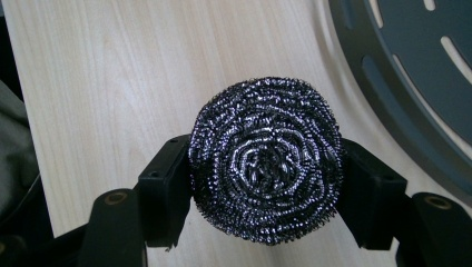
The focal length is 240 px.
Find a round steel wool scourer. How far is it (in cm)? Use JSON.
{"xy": [266, 152], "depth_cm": 6.5}
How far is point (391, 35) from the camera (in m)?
0.173
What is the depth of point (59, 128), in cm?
17.5
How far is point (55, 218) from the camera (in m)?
0.170
